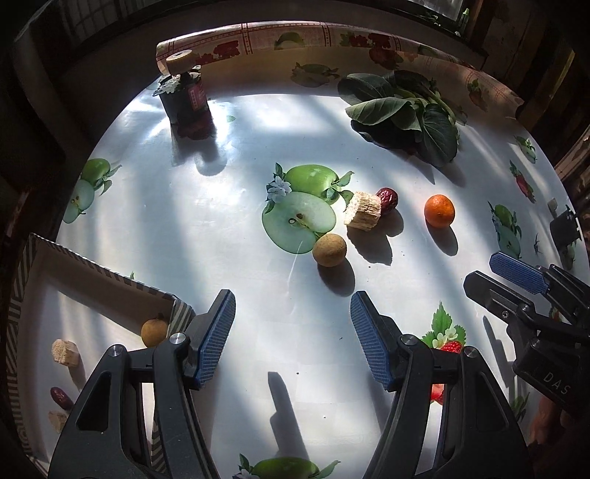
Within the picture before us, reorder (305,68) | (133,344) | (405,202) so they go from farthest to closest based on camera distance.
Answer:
(305,68) > (405,202) > (133,344)

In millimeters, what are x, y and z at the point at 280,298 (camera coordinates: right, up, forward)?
(-9, -42, 162)

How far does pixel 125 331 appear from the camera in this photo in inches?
5.43

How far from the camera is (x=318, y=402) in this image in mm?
131

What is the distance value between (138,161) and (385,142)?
29.1cm

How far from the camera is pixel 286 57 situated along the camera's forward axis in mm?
292

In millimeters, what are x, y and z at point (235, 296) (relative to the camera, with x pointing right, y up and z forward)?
(-42, -41, 162)

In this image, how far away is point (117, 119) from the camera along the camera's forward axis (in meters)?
0.222

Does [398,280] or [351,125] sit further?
[351,125]

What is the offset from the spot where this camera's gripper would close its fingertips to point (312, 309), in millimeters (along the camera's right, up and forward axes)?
(15, -15, 29)

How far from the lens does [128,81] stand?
1.658 ft

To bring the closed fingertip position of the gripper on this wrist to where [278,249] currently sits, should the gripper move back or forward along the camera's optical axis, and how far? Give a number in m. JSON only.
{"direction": "forward", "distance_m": 0.047}

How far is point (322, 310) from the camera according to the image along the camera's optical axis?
15.9 cm

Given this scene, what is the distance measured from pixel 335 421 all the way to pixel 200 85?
1.187ft

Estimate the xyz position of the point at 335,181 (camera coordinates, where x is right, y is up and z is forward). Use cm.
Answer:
(4.1, 5.6, 20.5)

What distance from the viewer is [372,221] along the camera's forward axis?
0.166 meters

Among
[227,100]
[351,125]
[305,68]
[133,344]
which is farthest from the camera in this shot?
[305,68]

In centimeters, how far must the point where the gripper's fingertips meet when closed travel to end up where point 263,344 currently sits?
4.7

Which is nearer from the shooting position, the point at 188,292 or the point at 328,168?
the point at 188,292

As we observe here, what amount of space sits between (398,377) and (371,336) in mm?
27

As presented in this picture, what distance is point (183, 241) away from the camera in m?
0.177

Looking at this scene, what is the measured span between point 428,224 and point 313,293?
129 mm

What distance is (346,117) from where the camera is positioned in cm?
24.7

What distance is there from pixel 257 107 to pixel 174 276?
224 mm

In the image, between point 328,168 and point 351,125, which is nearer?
point 328,168

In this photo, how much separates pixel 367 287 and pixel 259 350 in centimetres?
9.4

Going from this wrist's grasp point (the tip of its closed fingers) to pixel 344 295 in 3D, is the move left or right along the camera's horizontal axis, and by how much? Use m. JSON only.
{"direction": "right", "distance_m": 0.040}
